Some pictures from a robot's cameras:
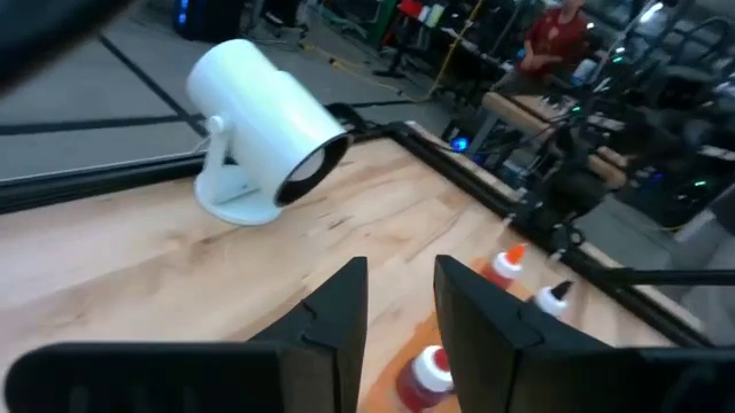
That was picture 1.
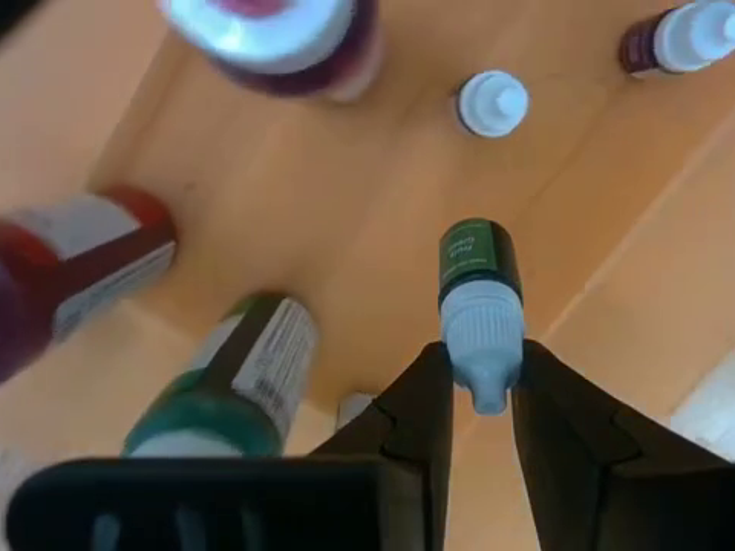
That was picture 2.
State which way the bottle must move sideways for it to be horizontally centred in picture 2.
Right.
